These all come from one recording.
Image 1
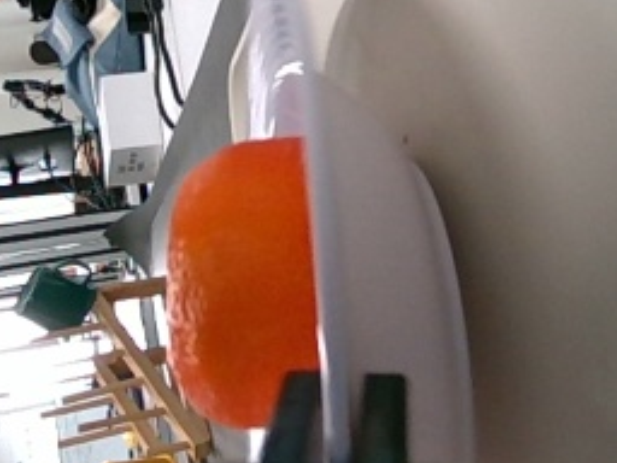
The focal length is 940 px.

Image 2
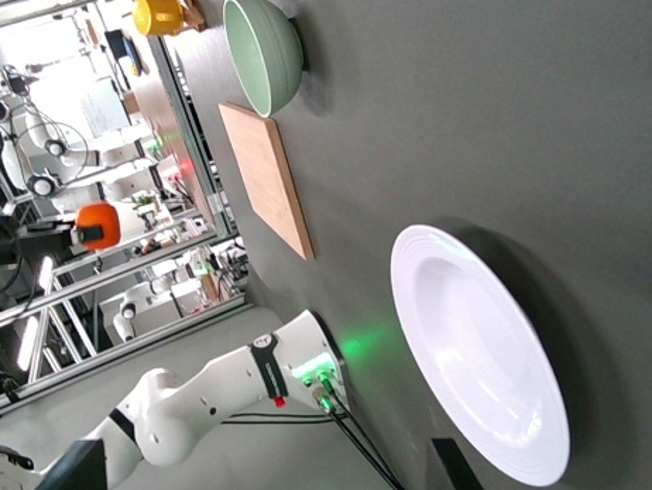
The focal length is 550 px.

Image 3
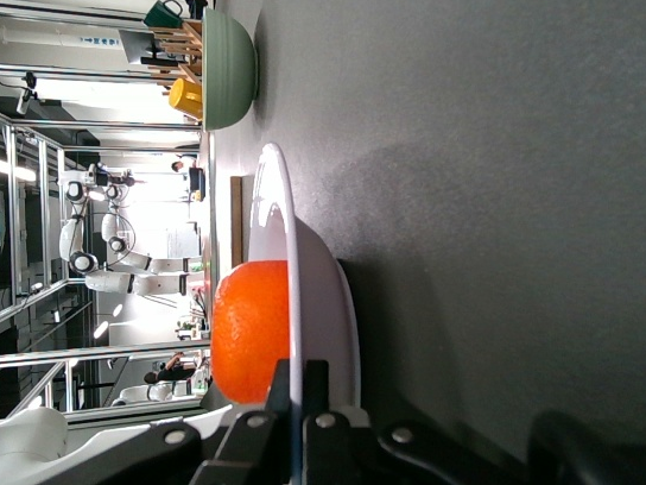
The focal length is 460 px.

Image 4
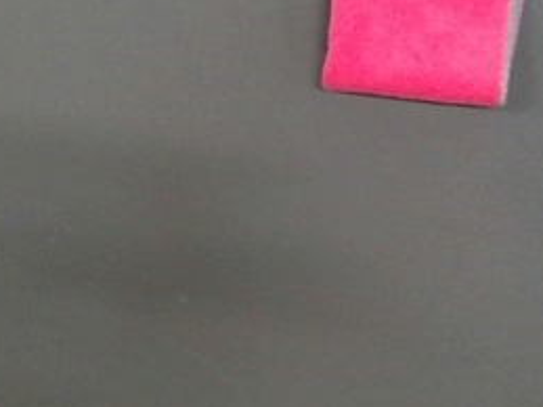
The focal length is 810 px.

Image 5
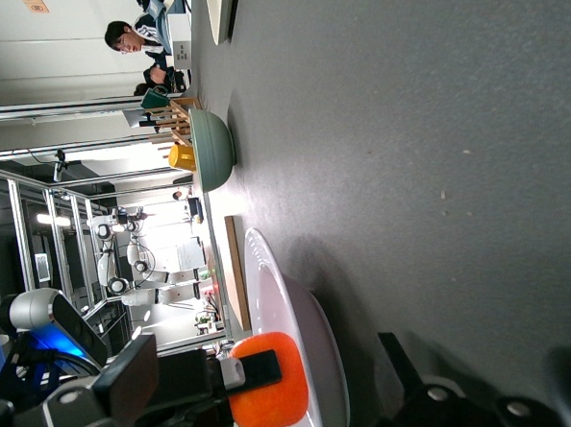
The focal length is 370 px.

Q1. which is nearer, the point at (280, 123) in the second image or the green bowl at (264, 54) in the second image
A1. the green bowl at (264, 54) in the second image

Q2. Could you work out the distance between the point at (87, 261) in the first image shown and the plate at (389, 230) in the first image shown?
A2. ~134.3 cm

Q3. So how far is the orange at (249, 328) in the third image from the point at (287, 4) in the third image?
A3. ~26.1 cm

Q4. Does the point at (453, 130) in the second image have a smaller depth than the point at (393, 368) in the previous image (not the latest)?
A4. yes

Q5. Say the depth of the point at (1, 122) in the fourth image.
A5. ~61.0 cm

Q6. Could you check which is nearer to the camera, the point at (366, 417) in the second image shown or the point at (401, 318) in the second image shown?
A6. the point at (401, 318) in the second image shown

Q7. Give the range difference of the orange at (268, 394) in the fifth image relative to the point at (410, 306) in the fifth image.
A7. ~7.4 cm

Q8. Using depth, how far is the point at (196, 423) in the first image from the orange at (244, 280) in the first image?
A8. ~78.1 cm

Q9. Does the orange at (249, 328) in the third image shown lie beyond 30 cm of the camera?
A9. no

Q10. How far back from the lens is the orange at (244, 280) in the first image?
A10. ~19.1 cm

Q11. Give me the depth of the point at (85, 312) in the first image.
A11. ~114.5 cm

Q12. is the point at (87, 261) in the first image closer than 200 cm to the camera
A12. yes

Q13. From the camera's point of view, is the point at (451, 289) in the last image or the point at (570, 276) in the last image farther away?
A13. the point at (451, 289) in the last image

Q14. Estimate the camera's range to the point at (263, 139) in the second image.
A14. ~86.2 cm

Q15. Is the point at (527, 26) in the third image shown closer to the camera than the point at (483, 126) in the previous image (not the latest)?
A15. yes

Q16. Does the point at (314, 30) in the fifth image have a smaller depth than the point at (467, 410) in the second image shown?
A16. yes

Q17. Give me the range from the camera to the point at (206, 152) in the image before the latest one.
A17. ~58.6 cm

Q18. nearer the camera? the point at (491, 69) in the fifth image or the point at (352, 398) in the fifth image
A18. the point at (491, 69) in the fifth image

